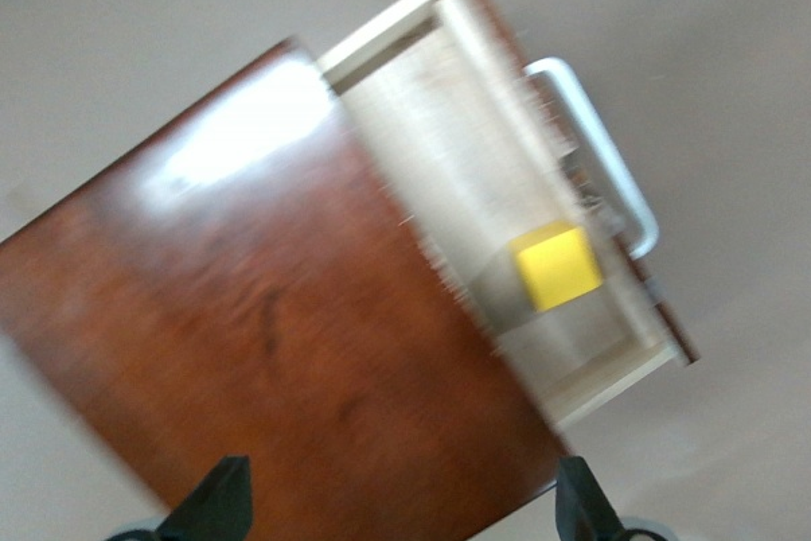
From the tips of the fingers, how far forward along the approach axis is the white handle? 229 mm in the pointing direction.
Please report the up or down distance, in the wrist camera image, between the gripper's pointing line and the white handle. You need 152 mm up.
